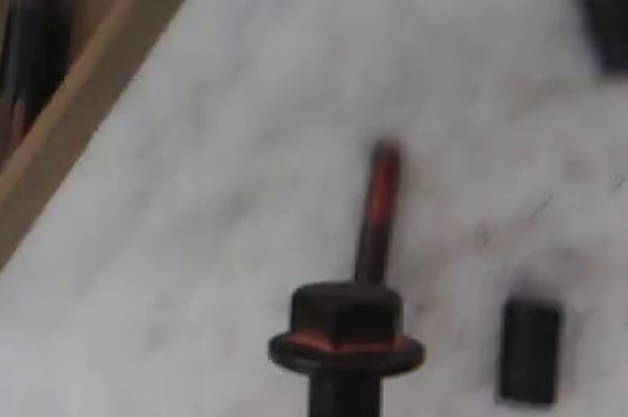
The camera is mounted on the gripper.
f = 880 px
Of the bolt at (348,332) and the sleeve at (527,351), which lies nearer to the camera? Reply in plain English. Out of the bolt at (348,332) and the sleeve at (527,351), closest to the camera is the bolt.
Before I do anything, I need to know how wide the sleeve at (527,351) is. [meters] Round it. Reply in plain English. The width of the sleeve at (527,351) is 0.02 metres.
Please estimate the real-world length of the sleeve at (527,351), taking its longest visible dimension. [meters] Round it. Reply in plain English. In real life, the sleeve at (527,351) is about 0.03 metres long.
